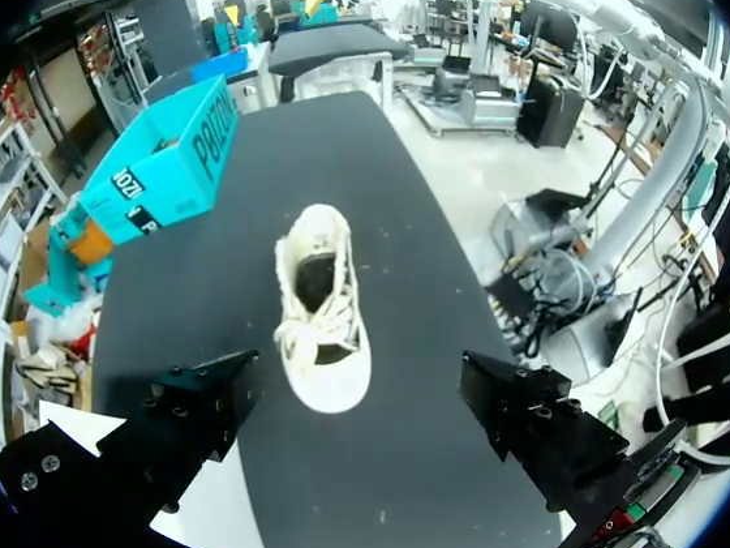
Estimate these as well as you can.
Grasp planning: width of the shoe, in inches? 3.1 in
Depth to the shoe, please. Report lengths in inches. 10.1 in
